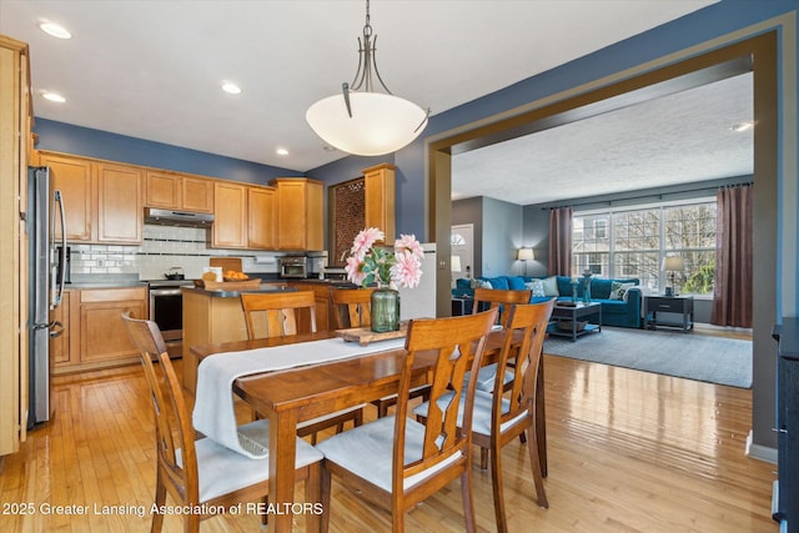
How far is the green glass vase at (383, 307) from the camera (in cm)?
181.8
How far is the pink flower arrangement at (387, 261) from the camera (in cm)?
172.7
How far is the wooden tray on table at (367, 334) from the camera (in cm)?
175.4
